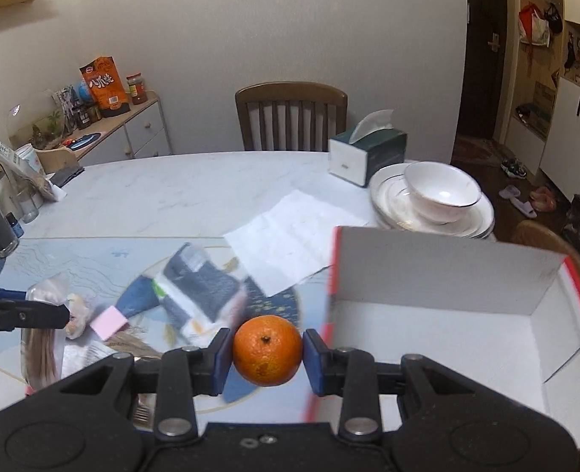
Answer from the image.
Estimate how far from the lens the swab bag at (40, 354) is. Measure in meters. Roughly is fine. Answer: 0.15
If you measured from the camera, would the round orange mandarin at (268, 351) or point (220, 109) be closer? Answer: round orange mandarin at (268, 351)
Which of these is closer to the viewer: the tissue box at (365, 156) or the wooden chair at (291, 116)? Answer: tissue box
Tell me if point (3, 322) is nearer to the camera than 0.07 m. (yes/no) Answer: No.
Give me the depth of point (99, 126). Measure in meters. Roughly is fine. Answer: 1.00
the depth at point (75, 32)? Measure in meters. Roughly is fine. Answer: 0.95
